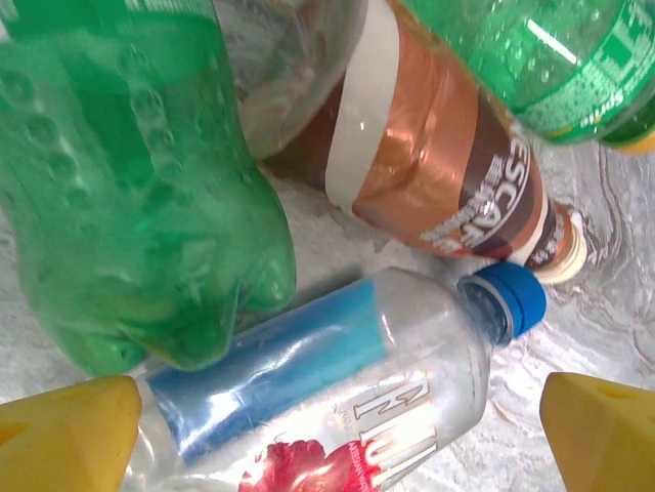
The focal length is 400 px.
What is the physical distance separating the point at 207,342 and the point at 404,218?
6.4 cm

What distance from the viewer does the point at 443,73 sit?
0.099 metres

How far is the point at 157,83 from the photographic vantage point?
76 millimetres

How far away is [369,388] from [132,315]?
0.065 metres

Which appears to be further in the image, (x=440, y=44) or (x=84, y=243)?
(x=440, y=44)

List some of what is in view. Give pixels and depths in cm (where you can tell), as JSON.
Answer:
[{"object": "green bottle", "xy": [133, 185], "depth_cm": 7.7}, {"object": "brown bottle", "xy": [440, 164], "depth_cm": 10.5}, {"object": "clear blue-capped bottle", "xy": [409, 359]}]

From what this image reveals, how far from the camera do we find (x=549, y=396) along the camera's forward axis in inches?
3.53

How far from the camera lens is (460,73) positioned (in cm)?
10.4

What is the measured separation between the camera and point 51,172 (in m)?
0.073

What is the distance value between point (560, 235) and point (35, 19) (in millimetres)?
176

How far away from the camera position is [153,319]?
83 millimetres

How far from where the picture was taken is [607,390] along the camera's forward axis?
0.079 meters

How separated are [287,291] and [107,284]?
41mm

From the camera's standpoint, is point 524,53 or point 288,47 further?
point 524,53

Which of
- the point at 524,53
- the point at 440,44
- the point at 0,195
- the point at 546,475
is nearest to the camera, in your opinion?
the point at 0,195

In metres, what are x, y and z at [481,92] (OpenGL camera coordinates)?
(0.041, 0.043, -0.111)

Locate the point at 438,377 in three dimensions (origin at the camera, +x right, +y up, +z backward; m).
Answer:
(0.032, -0.040, -0.122)

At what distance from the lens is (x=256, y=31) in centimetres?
13.7
